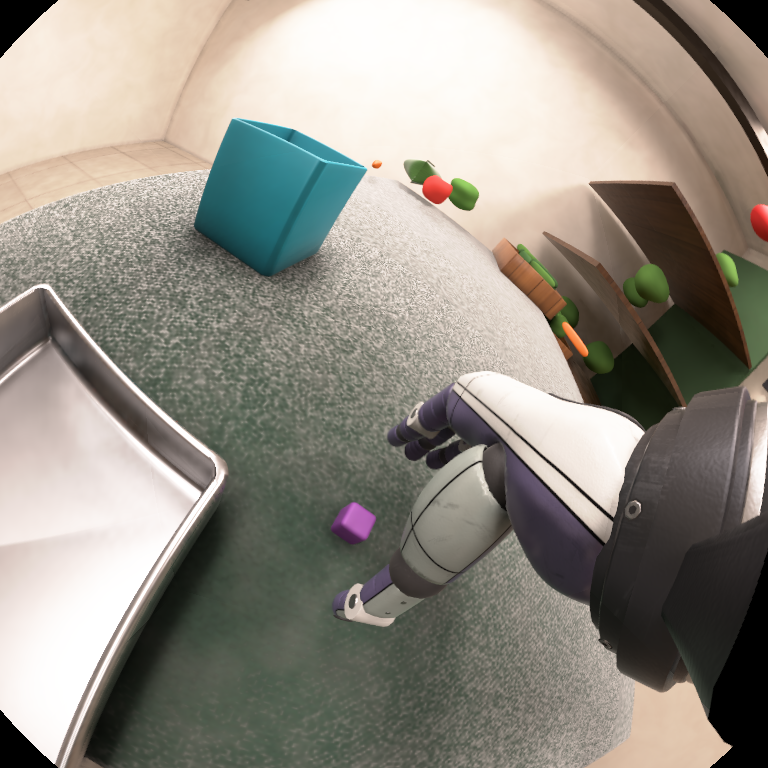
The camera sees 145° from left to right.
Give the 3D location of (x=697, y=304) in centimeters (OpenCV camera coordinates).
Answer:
(225.9, -57.3, 128.9)

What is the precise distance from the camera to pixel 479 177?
1876 mm

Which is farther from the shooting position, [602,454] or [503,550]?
[503,550]

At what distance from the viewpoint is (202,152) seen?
212.3 centimetres

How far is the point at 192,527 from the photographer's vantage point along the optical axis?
9.5 centimetres

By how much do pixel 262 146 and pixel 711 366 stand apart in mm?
2652

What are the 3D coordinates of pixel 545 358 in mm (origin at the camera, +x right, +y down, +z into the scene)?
(464, -73, 787)

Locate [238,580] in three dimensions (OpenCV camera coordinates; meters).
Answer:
(-0.078, 0.106, 0.127)

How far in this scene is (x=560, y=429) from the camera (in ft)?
0.202

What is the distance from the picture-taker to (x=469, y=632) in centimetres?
17.3

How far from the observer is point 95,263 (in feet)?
0.560

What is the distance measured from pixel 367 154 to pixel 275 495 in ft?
8.626

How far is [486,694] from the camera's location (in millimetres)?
137

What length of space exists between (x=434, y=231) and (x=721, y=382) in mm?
2156

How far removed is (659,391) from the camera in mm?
1651

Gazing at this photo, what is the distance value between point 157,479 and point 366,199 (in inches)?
34.86

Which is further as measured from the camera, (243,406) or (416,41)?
(416,41)

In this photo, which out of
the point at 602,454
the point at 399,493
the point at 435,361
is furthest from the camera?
the point at 435,361

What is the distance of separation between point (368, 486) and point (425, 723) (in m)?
0.188

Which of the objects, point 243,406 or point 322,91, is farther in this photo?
point 322,91

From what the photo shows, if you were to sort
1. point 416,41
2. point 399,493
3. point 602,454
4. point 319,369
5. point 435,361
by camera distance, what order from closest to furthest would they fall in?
1. point 602,454
2. point 399,493
3. point 319,369
4. point 435,361
5. point 416,41

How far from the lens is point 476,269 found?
0.978 meters

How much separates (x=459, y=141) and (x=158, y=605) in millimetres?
2646
